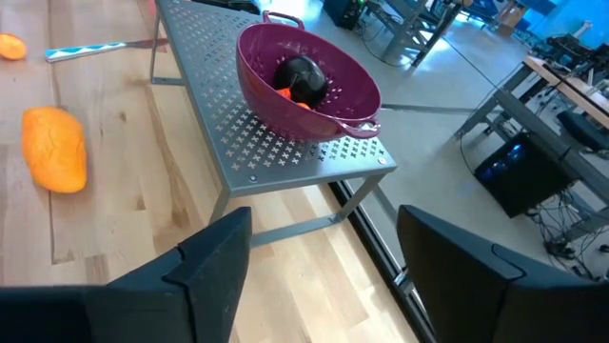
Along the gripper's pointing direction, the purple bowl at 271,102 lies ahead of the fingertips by 0.162 metres.
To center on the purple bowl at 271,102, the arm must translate left.
